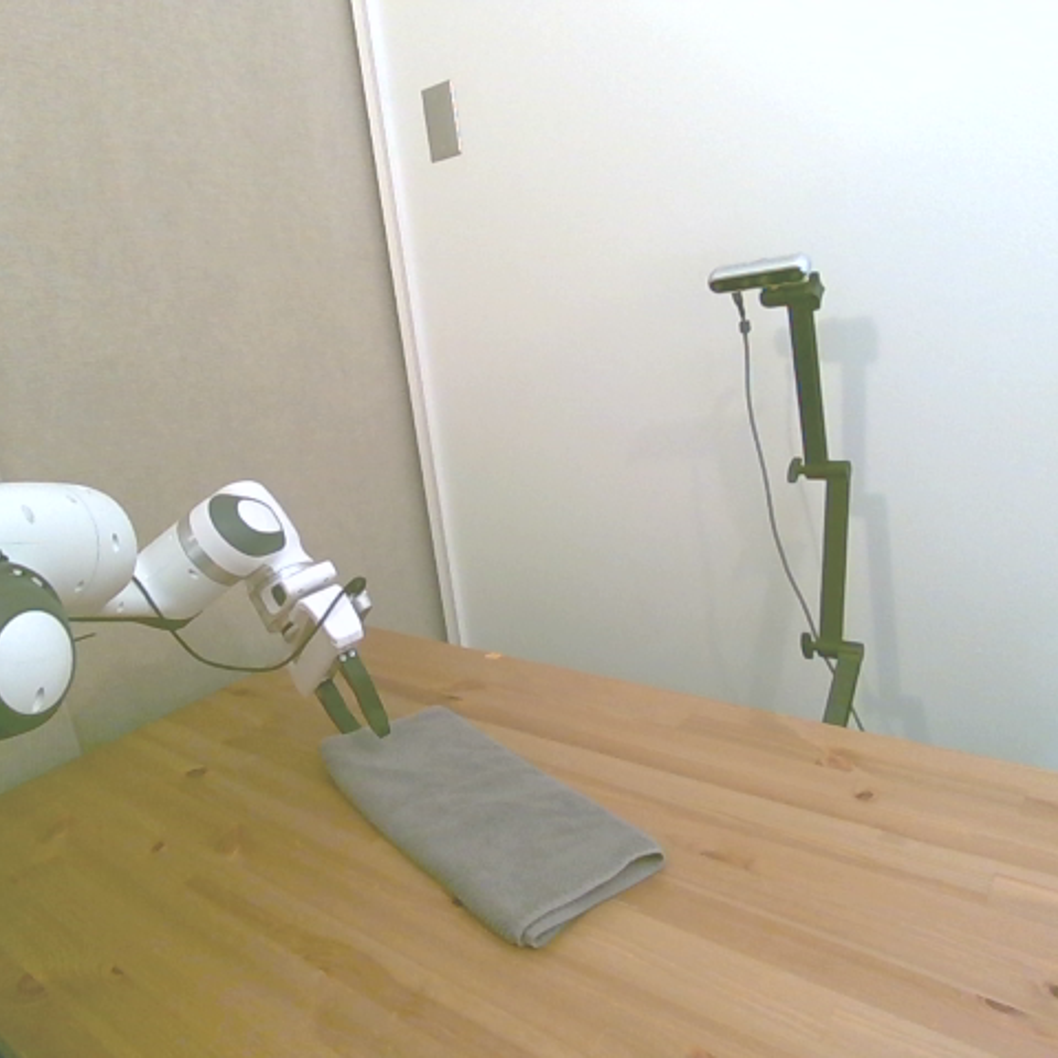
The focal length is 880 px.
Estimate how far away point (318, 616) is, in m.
0.94
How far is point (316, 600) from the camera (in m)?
0.95
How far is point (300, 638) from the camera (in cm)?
102.7
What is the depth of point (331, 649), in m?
0.95
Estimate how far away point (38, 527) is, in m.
0.67
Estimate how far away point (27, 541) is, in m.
0.66
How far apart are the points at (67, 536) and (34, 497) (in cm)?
3.9
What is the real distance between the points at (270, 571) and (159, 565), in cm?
12.1
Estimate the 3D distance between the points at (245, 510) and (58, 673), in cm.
38.1
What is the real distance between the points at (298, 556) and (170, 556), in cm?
14.7
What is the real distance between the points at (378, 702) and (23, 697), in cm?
44.4
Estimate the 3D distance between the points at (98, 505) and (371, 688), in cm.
36.3
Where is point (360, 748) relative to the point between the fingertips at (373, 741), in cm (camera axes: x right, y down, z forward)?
-1.9, 1.5, 3.1
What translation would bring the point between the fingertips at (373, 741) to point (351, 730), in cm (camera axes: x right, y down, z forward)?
-3.1, -0.4, 3.7
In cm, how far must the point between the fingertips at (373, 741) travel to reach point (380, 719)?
5.1
